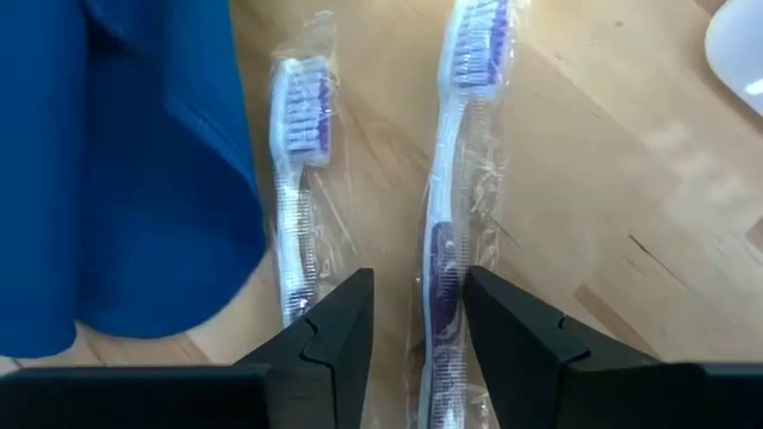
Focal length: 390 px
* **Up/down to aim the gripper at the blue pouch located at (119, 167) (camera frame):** up
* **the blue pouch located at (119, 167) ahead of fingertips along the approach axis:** 13 mm
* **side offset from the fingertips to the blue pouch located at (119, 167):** left 89 mm
